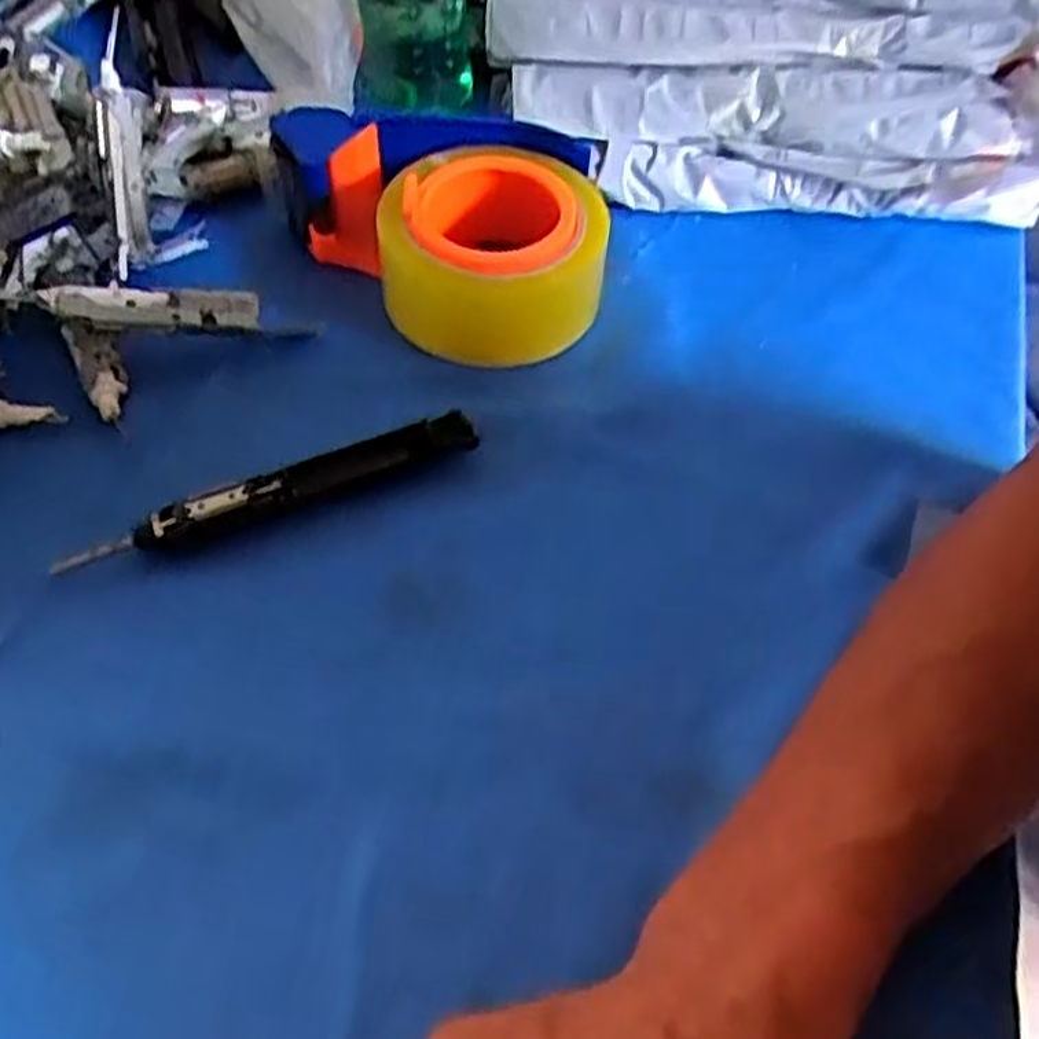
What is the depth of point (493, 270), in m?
0.438
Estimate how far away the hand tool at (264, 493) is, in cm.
40.2
